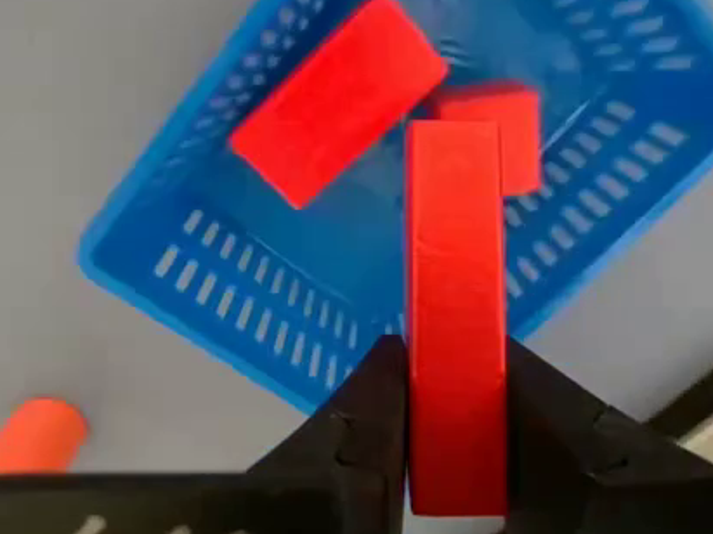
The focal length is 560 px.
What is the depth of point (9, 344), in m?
0.21
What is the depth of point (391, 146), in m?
0.19
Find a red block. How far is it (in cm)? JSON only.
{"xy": [375, 68], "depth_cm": 14.9}
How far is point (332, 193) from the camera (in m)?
0.20
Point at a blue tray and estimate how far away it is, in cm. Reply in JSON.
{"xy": [271, 278], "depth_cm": 19.6}
